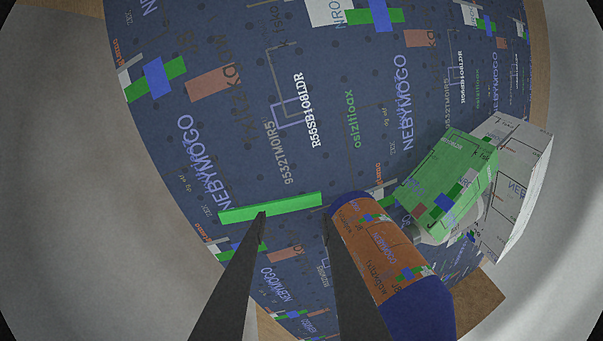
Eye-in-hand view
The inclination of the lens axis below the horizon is 62 degrees.
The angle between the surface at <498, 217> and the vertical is 0 degrees.
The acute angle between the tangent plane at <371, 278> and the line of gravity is 0 degrees.
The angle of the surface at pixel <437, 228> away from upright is 89 degrees.
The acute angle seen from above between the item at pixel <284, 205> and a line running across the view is 7 degrees.
